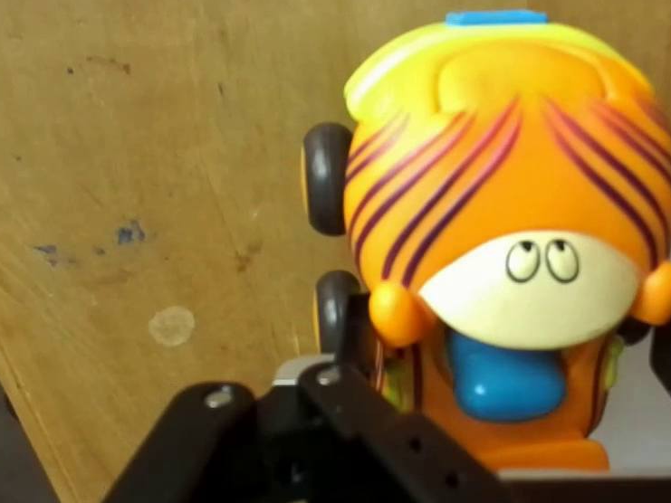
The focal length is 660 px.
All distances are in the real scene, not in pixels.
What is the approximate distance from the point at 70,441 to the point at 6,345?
0.046 meters

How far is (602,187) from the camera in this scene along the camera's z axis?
127 mm

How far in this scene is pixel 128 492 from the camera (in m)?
0.095

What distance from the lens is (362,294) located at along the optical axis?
15.6cm

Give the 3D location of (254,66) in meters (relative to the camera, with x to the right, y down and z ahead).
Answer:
(-0.022, -0.051, 0.187)

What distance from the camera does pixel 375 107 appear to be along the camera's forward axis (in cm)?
14.2

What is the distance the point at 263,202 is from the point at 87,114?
5.4 cm

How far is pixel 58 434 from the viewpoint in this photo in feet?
0.833

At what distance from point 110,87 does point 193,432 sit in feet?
0.387

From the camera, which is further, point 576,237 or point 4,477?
point 4,477

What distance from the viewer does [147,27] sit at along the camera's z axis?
181 mm

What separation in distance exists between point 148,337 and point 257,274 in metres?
0.045

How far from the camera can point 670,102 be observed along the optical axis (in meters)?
0.192

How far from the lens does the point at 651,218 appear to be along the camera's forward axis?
132 millimetres

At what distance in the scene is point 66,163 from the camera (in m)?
0.201

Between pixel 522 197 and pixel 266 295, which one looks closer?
pixel 522 197

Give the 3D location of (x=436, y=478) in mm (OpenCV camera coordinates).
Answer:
(13, 30, 87)

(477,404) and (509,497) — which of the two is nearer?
(509,497)

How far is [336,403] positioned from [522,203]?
5.2 cm

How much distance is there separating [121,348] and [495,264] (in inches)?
5.98

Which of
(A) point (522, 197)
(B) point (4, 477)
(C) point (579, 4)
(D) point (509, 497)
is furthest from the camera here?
(B) point (4, 477)

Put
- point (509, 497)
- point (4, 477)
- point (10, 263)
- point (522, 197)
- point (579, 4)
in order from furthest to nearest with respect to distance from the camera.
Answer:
point (4, 477) > point (10, 263) > point (579, 4) > point (522, 197) > point (509, 497)

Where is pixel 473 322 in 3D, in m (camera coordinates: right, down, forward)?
(0.027, 0.014, 0.130)
